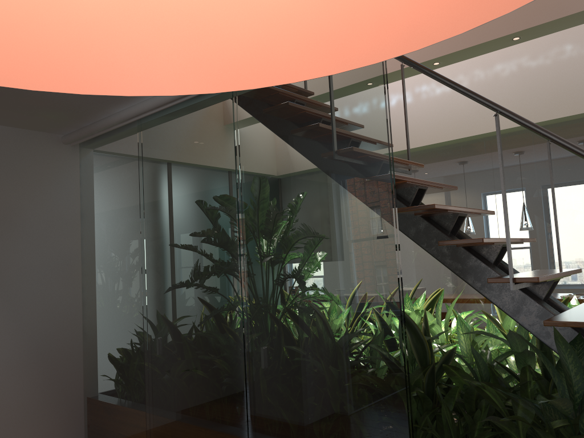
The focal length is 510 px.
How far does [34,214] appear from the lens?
3614 millimetres

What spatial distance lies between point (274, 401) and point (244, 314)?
0.45 meters

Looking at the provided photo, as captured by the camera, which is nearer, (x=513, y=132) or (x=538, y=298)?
(x=538, y=298)

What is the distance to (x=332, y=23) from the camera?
0.27 metres

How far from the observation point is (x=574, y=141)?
387 centimetres

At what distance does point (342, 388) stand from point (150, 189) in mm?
1759

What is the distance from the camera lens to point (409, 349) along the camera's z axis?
2.85m

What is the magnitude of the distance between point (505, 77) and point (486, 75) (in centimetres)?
15

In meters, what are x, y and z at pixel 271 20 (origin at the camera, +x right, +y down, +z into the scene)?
(-0.01, -0.11, 0.28)

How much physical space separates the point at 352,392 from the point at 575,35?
3.21 m

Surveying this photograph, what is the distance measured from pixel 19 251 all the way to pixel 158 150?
1.29 meters

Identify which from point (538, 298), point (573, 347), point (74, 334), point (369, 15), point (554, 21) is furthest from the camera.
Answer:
point (74, 334)

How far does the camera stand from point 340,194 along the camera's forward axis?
7.39ft

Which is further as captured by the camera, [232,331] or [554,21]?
[554,21]

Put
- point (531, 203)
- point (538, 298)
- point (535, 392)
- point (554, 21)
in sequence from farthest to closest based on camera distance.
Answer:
point (531, 203) > point (554, 21) > point (535, 392) > point (538, 298)

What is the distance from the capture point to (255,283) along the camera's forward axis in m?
2.58

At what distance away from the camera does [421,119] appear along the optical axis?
14.9ft

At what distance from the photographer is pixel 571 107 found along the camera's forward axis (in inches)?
148

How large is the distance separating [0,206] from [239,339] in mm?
2021

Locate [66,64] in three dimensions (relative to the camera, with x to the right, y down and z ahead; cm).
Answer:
(-11, -8, 26)

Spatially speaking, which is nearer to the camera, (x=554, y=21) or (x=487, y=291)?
(x=487, y=291)

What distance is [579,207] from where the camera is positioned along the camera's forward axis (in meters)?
3.83

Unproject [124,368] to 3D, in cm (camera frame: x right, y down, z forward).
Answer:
(-113, 101, 341)
